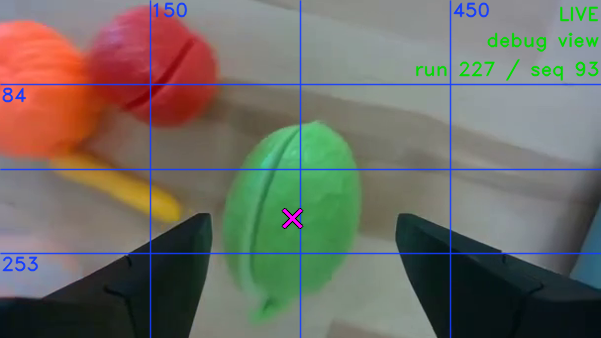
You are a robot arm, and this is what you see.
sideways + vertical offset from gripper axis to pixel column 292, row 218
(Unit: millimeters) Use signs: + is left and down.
8, -4
